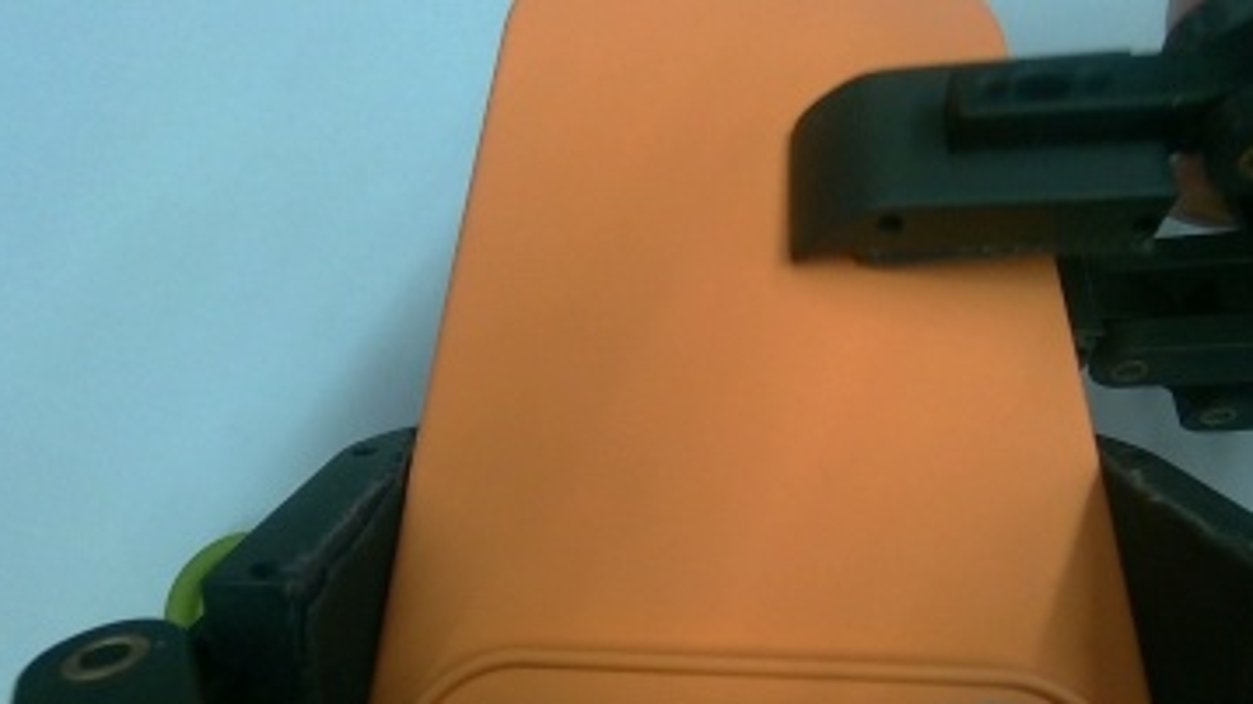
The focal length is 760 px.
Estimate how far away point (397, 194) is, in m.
0.208
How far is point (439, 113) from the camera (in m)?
0.219
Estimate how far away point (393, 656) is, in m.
0.069
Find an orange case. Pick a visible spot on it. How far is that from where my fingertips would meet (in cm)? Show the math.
Where the fingertips would meet: pixel (737, 463), depth ≈ 11.2 cm
Orange case: pixel (757, 555), depth ≈ 6.9 cm
Ahead = object depth − fingertip depth = 6.9 − 11.2 = -4.3 cm
Right of the fingertips ≈ -0.2 cm
Down from the fingertips ≈ 0.6 cm
Total distance = √(ahead² + right² + down²) = √((-4.3)² + (-0.2)² + 0.6²) = 4.3 cm
